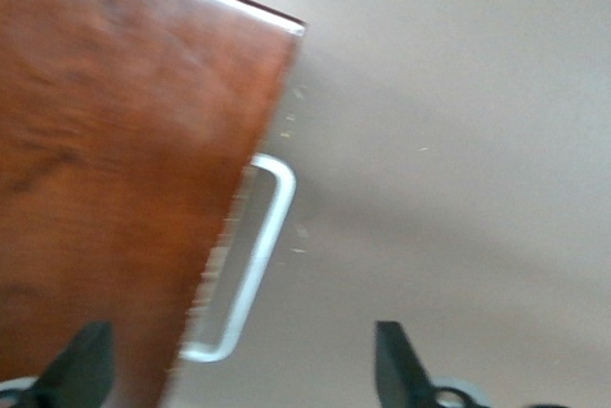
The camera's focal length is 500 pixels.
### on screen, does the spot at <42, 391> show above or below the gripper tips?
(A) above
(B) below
(B) below

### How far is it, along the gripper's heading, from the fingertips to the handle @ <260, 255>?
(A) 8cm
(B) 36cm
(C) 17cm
(B) 36cm

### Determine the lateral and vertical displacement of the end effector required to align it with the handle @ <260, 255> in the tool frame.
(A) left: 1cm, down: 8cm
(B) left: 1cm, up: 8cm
(A) left: 1cm, down: 8cm

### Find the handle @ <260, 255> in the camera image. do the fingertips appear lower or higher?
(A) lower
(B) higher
(A) lower

